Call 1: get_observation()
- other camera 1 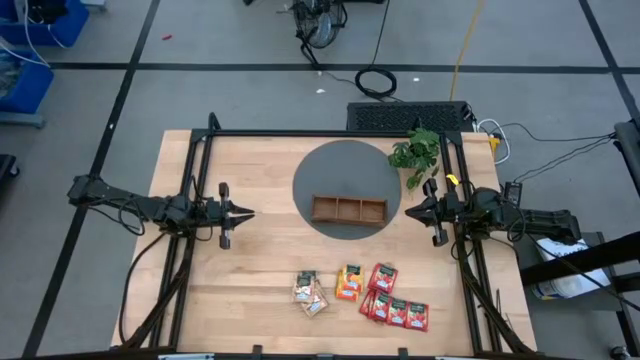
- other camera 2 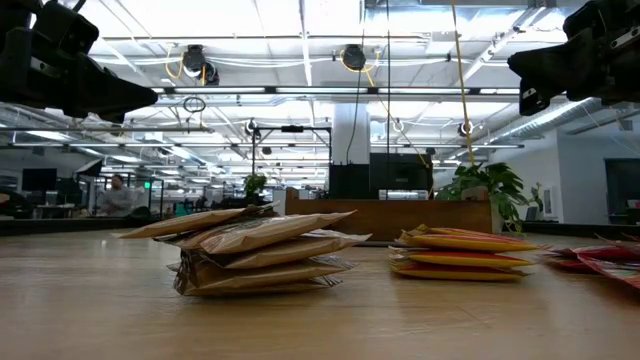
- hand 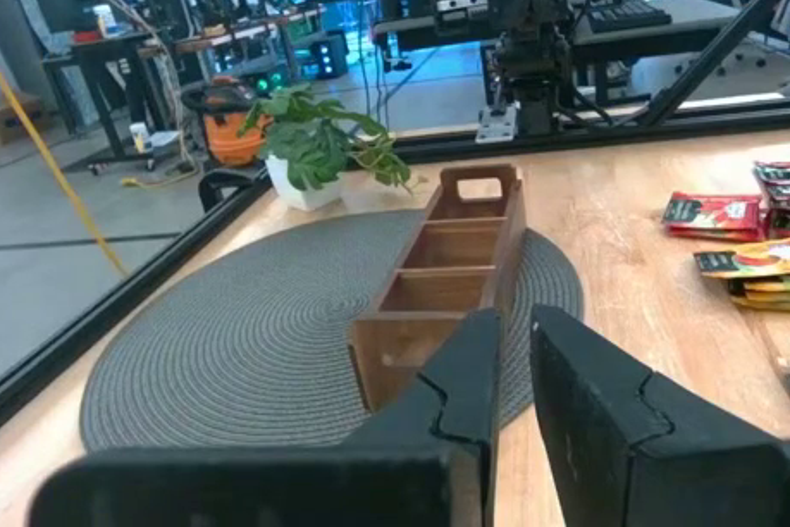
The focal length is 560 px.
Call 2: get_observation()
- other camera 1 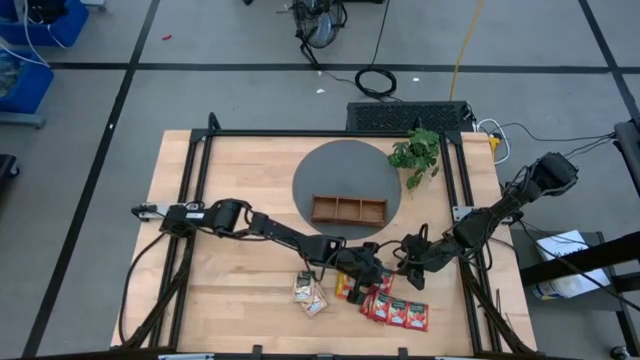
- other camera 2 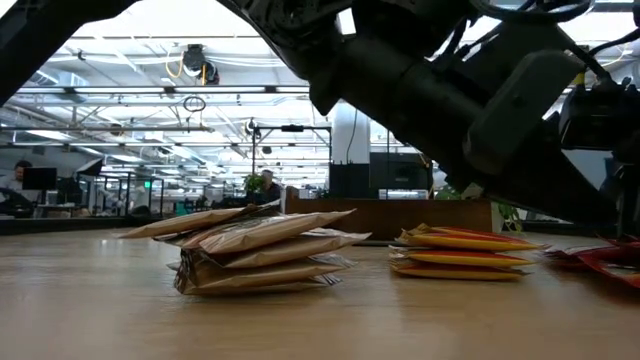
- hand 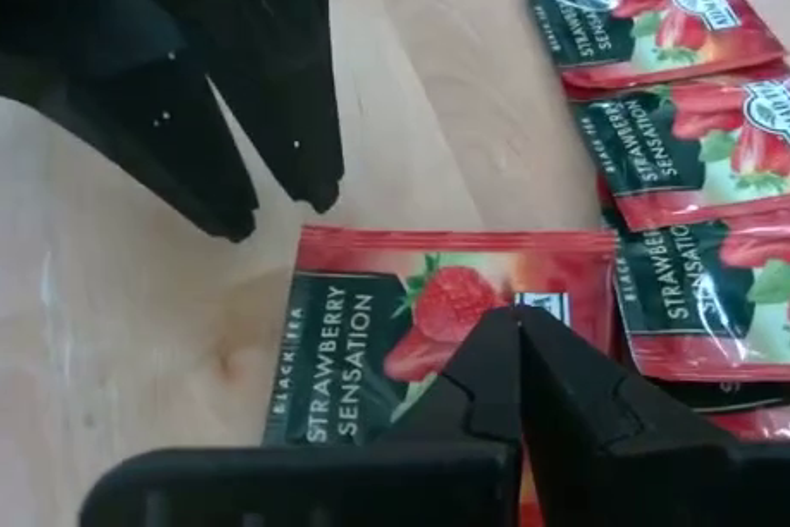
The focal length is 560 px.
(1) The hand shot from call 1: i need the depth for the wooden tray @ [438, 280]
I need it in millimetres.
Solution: 378 mm
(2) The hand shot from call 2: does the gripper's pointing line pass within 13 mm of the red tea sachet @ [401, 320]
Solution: No
